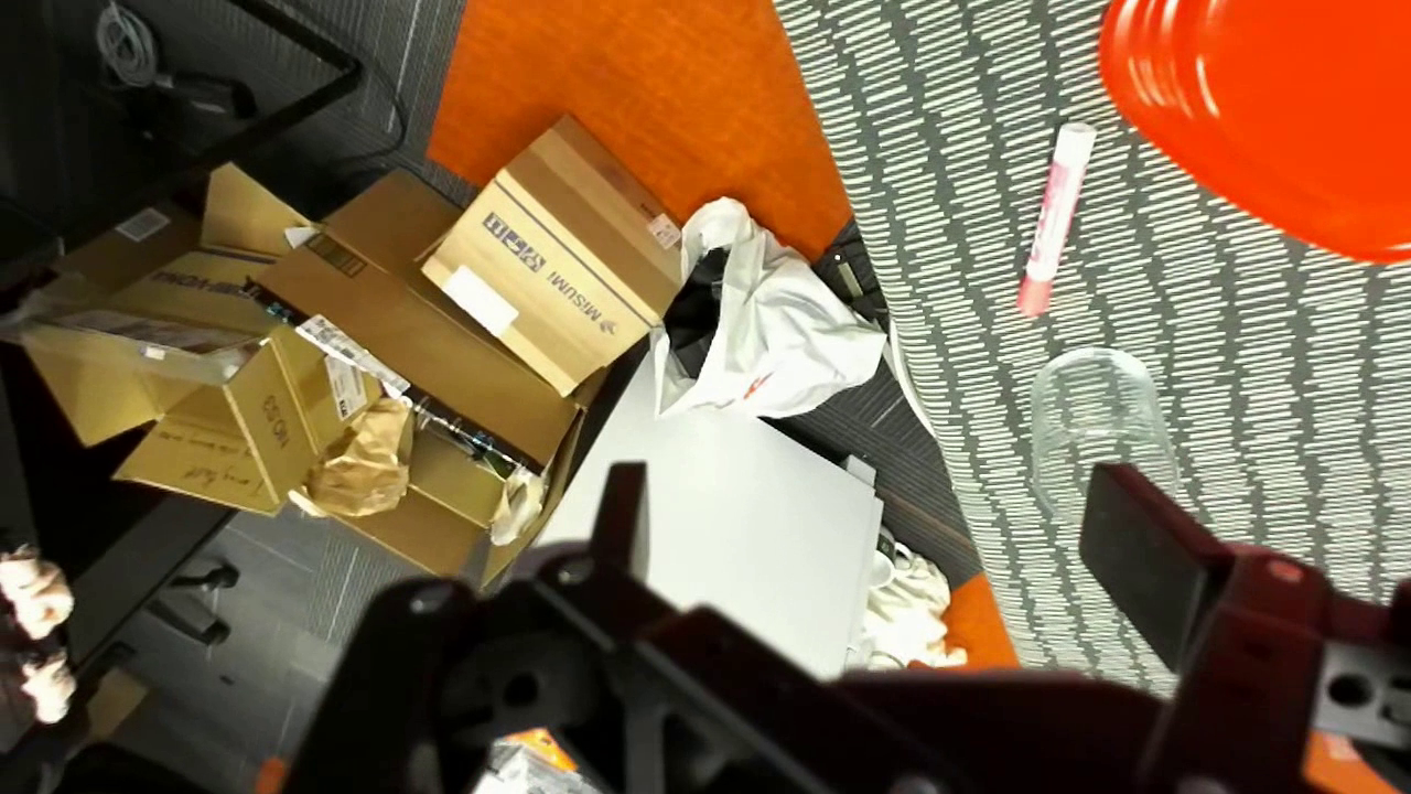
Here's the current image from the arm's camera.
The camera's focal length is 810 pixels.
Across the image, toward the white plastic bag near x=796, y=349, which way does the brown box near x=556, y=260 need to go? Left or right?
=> right
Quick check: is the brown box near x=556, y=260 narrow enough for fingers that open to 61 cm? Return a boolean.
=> true
